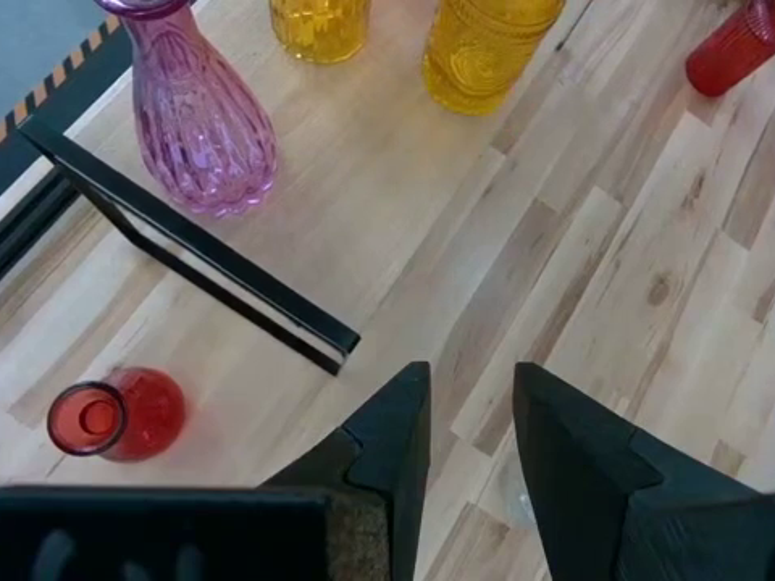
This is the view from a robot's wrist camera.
Distance from the end of the fingers to the red vase seen at <115, 415>, please. No need to be exact. -> 291 millimeters
